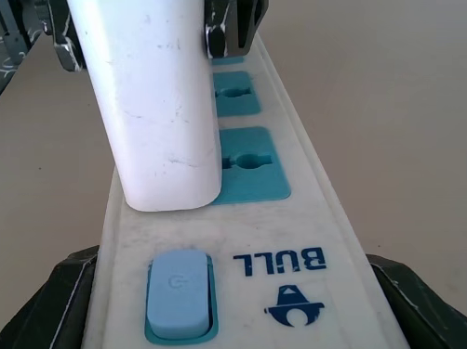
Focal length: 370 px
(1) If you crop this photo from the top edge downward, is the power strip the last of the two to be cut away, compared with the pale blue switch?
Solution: no
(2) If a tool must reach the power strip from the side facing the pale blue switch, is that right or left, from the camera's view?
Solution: left
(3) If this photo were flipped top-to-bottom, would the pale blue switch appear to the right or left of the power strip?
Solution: left
